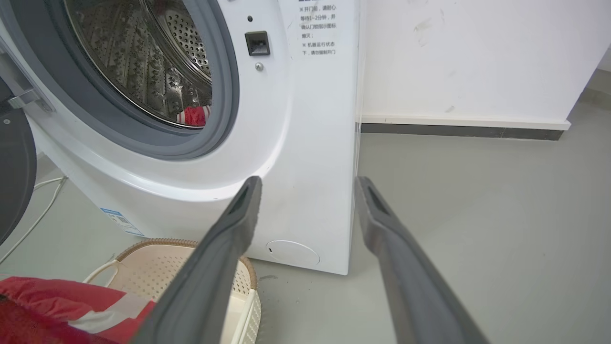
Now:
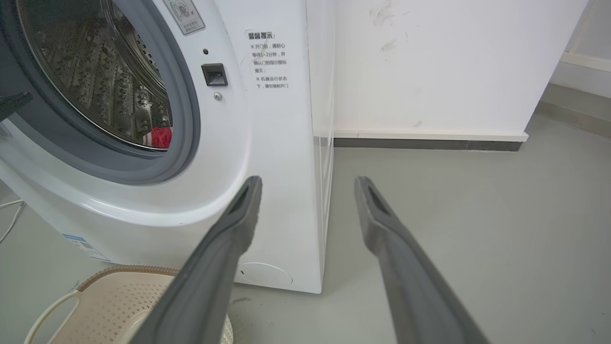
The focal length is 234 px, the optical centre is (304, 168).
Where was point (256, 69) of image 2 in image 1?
[303, 35]
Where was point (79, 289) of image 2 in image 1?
[118, 259]
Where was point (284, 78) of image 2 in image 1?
[332, 43]
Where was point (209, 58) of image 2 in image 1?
[253, 25]
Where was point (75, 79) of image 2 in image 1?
[111, 59]
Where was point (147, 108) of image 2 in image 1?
[178, 89]
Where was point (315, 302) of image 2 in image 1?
[340, 283]
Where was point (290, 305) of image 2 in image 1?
[316, 285]
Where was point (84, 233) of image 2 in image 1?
[122, 207]
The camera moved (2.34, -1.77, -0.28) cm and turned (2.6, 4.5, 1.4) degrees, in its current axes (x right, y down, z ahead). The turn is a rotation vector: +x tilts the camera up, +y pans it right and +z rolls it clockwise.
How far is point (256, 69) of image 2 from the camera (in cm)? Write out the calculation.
Match in image 1: (303, 35)
Lens distortion: small
With the camera's turn undone = (303, 35) rotated by (-2.6, -4.5, -1.4) degrees = (282, 49)
Disparity in x = 282 - 256 = 26 px
Pixels from centre = 282 - 304 = -22 px
Depth = (focal length × move right - pixels from centre × move ahead) / disparity = (234 × 2.34 - (-22) × (-0.28)) / 26 = (547.56 - 6.16) / 26 = 541.4 / 26 = 20.8 cm
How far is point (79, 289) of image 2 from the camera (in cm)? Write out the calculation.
Match in image 1: (118, 259)
Lens distortion: too large to triangulate
Estimated depth ≈ 40.4 cm
